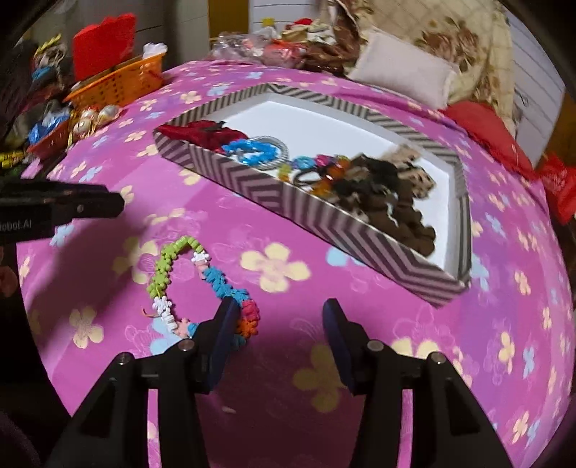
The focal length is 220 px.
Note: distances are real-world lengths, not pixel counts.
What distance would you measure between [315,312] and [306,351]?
0.03m

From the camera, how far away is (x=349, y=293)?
0.14m

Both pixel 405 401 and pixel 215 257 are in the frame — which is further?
pixel 215 257

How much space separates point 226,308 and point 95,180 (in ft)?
0.88

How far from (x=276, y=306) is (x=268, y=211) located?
78 millimetres

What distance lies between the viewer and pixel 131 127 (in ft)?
0.98

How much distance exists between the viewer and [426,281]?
0.390 ft

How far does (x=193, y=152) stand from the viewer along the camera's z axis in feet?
0.57

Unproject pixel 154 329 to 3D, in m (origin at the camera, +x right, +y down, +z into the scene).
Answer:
(-0.078, 0.053, 0.118)

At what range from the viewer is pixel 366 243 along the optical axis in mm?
132

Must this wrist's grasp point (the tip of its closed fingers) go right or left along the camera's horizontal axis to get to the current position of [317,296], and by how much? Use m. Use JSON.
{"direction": "right", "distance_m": 0.024}

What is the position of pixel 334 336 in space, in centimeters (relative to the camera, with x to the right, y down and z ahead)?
(2.6, 4.2, 9.4)

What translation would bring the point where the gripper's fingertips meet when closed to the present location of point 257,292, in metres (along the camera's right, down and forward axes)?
(-0.014, -0.008, 0.007)

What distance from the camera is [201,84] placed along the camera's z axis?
1.421 feet

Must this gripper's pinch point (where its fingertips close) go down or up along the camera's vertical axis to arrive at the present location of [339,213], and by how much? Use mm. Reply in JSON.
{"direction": "up", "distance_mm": 56}

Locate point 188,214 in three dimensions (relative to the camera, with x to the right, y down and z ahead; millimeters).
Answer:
(-74, -27, 173)

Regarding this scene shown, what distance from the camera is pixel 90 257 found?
144 mm

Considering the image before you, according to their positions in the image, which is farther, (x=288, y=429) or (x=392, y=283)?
(x=392, y=283)

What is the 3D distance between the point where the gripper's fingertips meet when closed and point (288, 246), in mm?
47

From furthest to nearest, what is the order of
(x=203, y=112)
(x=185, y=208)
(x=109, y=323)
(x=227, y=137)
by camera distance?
(x=203, y=112)
(x=227, y=137)
(x=185, y=208)
(x=109, y=323)

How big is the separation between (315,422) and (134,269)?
0.16m

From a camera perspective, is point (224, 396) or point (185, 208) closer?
point (224, 396)

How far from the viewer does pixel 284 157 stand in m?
0.21

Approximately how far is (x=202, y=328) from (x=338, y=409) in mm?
87

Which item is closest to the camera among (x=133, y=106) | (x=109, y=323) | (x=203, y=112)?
(x=109, y=323)

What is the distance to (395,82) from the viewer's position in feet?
1.83

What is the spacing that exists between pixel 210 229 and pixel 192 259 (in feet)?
0.10
